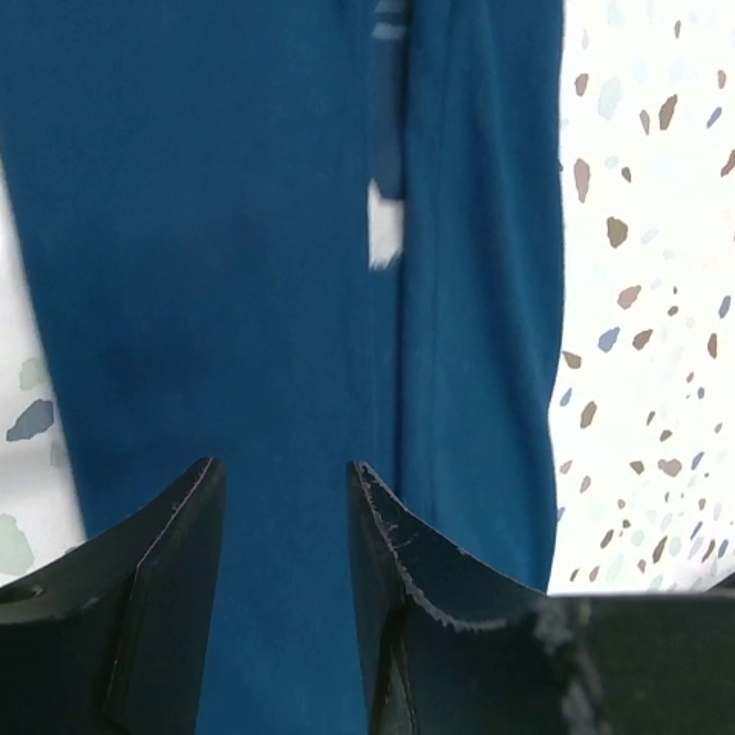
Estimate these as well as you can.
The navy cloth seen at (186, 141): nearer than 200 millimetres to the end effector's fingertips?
Yes

